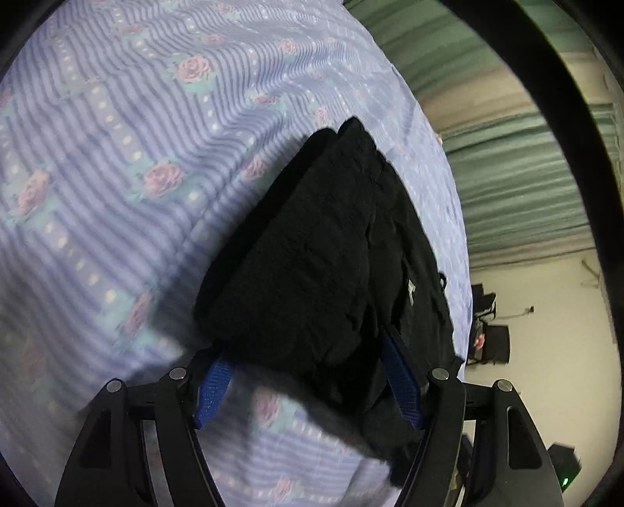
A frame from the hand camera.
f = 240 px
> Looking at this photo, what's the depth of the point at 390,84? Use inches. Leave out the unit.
17.3
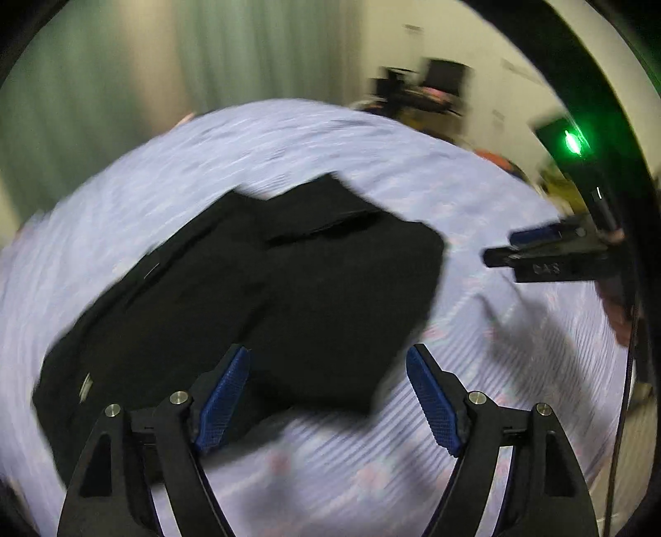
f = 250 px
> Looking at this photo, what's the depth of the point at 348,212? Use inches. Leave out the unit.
11.3
